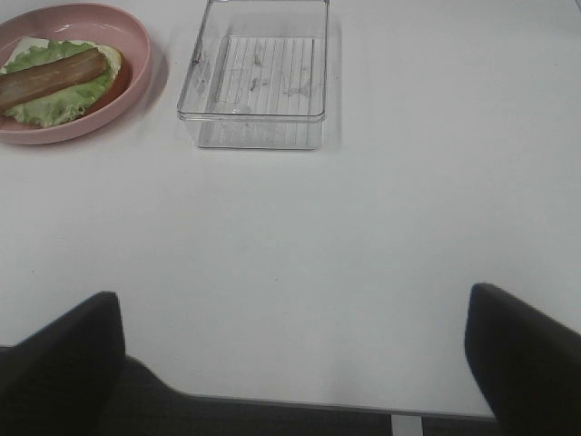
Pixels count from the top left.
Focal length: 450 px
(1) If the end effector travels 47 centimetres straight along where it's pointed, does it stop short of the lettuce @ [53, 109]?
Solution: Nope
(2) For alignment with the lettuce @ [53, 109], would you move the gripper left or right?
Solution: left
